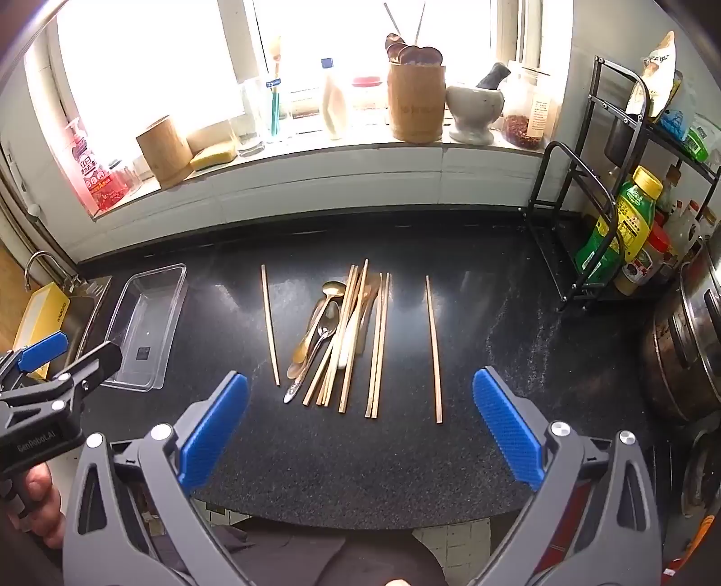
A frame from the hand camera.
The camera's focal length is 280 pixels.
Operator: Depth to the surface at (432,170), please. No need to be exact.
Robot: 45 cm
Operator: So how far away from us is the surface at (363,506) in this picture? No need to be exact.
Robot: 27 cm
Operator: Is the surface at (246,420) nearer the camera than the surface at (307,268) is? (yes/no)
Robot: yes
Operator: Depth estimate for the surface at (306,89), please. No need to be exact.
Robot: 41 cm
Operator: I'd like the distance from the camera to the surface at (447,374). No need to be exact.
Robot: 36 cm
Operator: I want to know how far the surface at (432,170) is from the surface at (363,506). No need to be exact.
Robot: 53 cm
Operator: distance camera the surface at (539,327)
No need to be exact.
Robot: 38 cm
